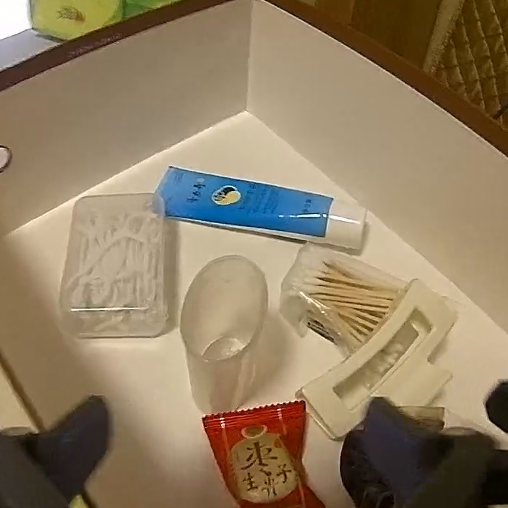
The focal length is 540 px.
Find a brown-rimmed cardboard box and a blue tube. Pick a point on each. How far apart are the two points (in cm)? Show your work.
Brown-rimmed cardboard box: pixel (236, 80), depth ~ 37.4 cm
Blue tube: pixel (192, 197), depth ~ 34.5 cm
Offset across the image ~ 9.6 cm
Depth offset = 37.4 - 34.5 = 2.9 cm
Distance = sqrt(offset across the image**2 + depth offset**2) = sqrt(9.6**2 + 2.9**2) = 10.0 cm
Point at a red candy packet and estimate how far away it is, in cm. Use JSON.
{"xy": [256, 446], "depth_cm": 24.1}
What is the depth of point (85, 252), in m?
0.295
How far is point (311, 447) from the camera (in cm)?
26.2
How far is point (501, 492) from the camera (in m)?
0.080
